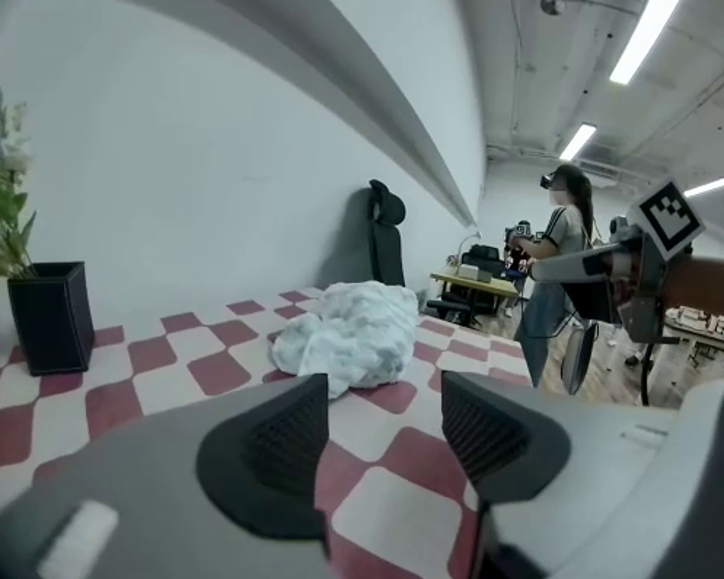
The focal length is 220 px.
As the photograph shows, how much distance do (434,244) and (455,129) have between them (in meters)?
1.057

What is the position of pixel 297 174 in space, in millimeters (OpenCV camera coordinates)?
(-190, -325, 572)

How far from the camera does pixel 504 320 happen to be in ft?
8.952

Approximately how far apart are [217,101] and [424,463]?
0.682 m

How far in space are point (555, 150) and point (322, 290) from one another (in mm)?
4963

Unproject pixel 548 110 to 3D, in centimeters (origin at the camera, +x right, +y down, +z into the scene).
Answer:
(260.0, -251.0, 184.2)

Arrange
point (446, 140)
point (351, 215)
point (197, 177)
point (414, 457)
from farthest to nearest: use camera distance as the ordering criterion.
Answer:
1. point (446, 140)
2. point (351, 215)
3. point (197, 177)
4. point (414, 457)

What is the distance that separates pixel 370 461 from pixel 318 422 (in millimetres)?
145

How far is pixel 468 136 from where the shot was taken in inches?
68.11

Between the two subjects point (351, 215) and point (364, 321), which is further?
point (351, 215)

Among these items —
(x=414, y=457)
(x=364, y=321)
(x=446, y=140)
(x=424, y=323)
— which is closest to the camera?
(x=414, y=457)

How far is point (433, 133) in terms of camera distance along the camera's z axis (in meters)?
0.922

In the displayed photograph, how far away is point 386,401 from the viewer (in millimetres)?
268

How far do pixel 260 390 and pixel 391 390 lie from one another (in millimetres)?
251

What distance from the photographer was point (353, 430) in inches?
8.65

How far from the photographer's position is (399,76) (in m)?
0.541

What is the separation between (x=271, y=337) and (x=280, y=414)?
1.119 feet

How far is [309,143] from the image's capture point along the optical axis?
56.2 cm

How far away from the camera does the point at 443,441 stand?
210 millimetres

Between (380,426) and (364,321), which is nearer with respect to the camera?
(380,426)

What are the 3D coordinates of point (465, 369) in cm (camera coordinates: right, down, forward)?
(17.6, 14.4, 35.0)

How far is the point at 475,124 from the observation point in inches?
79.37

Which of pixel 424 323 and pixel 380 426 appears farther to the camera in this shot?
pixel 424 323
